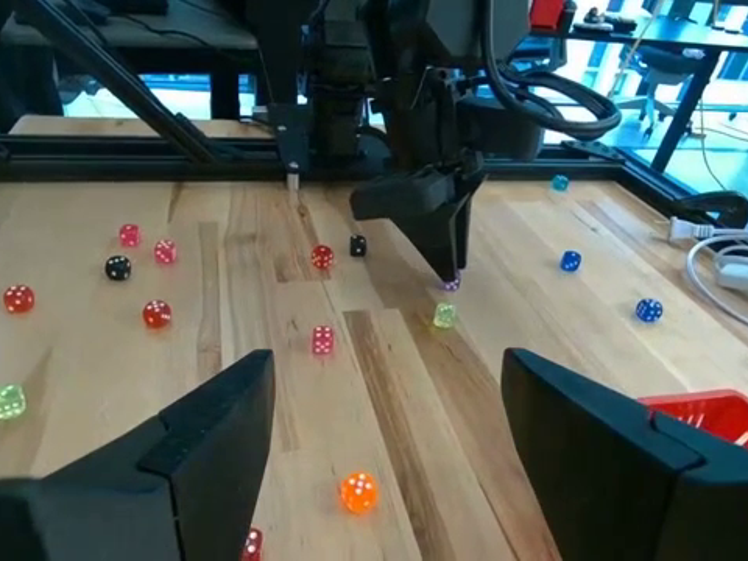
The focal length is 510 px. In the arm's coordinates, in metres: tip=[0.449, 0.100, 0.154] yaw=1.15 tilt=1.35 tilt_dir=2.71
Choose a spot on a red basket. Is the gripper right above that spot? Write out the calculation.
Red basket: pixel (720, 412)
Spot straight below the gripper: below the image
Offset right in the image ≈ 0.192 m
Offset up in the image ≈ 0.104 m
Image right, in the arm's axes = (cos(yaw), sin(yaw)) = (cos(1.15), sin(1.15)) = (0.408, 0.913)
Image up, in the arm's axes = (-sin(yaw), cos(yaw)) = (-0.913, 0.408)
Move = offset right · image right + offset up · image up = 0.192 · (0.408, 0.913) + 0.104 · (-0.913, 0.408) = (-0.017, 0.218) m
Goal = tip + move = (0.449, 0.100) + (-0.017, 0.218) = (0.432, 0.318) m
Length of the move = √((-0.017)² + 0.218²) = 0.219 m
Lined up (within 0.02 m)? 0.219 ≥ 0.02, so no
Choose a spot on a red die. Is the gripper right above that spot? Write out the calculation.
Red die: pixel (323, 256)
Spot straight below the gripper: below the image
Offset right in the image ≈ -0.026 m
Offset up in the image ≈ 0.276 m
Image right, in the arm's axes = (cos(yaw), sin(yaw)) = (cos(1.15), sin(1.15)) = (0.408, 0.913)
Image up, in the arm's axes = (-sin(yaw), cos(yaw)) = (-0.913, 0.408)
Move = offset right · image right + offset up · image up = -0.026 · (0.408, 0.913) + 0.276 · (-0.913, 0.408) = (-0.263, 0.089) m
Goal = tip + move = (0.449, 0.100) + (-0.263, 0.089) = (0.186, 0.189) m
Length of the move = √((-0.263)² + 0.089²) = 0.278 m
Lined up (within 0.02 m)? 0.278 ≥ 0.02, so no
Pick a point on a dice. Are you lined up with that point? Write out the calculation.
Dice: pixel (357, 242)
Spot straight below the gripper: below the image
Offset right in the image ≈ 0.002 m
Offset up in the image ≈ 0.298 m
Image right, in the arm's axes = (cos(yaw), sin(yaw)) = (cos(1.15), sin(1.15)) = (0.408, 0.913)
Image up, in the arm's axes = (-sin(yaw), cos(yaw)) = (-0.913, 0.408)
Move = offset right · image right + offset up · image up = 0.002 · (0.408, 0.913) + 0.298 · (-0.913, 0.408) = (-0.271, 0.123) m
Goal = tip + move = (0.449, 0.100) + (-0.271, 0.123) = (0.178, 0.223) m
Length of the move = √((-0.271)² + 0.123²) = 0.298 m
Lined up (within 0.02 m)? 0.298 ≥ 0.02, so no
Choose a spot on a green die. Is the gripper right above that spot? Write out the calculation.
Green die: pixel (7, 396)
Spot straight below the gripper: below the image
Offset right in the image ≈ -0.190 m
Offset up in the image ≈ 0.110 m
Image right, in the arm's axes = (cos(yaw), sin(yaw)) = (cos(1.15), sin(1.15)) = (0.408, 0.913)
Image up, in the arm's axes = (-sin(yaw), cos(yaw)) = (-0.913, 0.408)
Move = offset right · image right + offset up · image up = -0.190 · (0.408, 0.913) + 0.110 · (-0.913, 0.408) = (-0.178, -0.129) m
Goal = tip + move = (0.449, 0.100) + (-0.178, -0.129) = (0.271, -0.029) m
Length of the move = √((-0.178)² + (-0.129)²) = 0.220 m
Lined up (within 0.02 m)? 0.220 ≥ 0.02, so no
